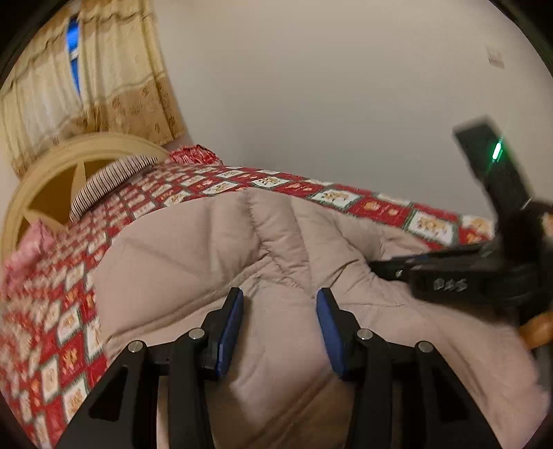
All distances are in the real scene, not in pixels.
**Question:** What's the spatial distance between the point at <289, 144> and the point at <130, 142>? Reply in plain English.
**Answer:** About 115.1 centimetres.

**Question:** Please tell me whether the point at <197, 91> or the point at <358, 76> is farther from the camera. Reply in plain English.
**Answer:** The point at <197, 91>, I'd say.

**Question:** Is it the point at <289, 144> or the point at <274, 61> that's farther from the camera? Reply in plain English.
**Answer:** That would be the point at <289, 144>.

